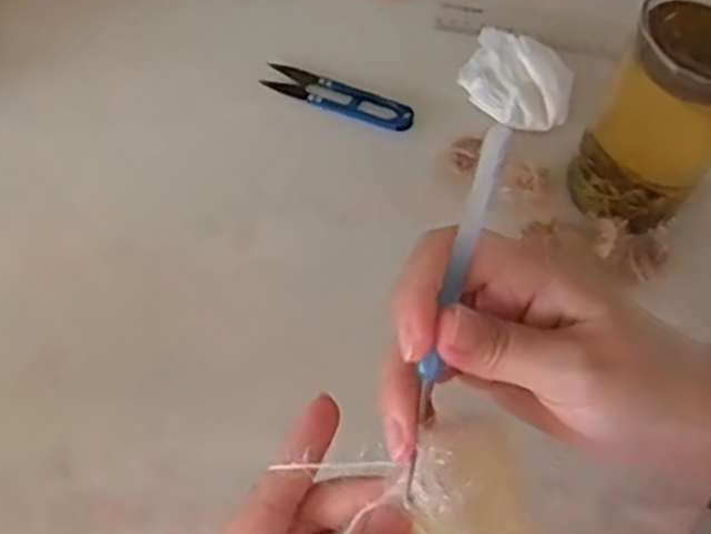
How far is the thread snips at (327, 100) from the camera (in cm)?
54.2
